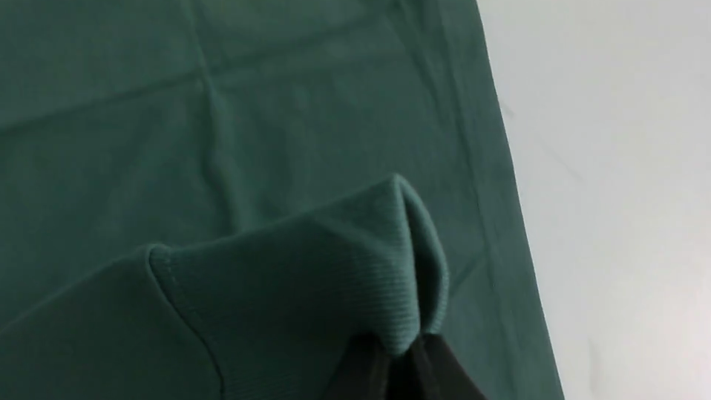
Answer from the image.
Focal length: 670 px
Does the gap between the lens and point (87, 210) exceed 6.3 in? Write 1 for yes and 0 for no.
1
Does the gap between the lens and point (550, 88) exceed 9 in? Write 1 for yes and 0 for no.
1
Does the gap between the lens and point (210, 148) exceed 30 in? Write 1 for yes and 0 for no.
0
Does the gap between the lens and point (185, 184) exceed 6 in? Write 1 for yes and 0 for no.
1
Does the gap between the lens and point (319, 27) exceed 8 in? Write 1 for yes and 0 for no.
1
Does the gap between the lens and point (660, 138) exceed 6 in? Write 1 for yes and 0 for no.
1
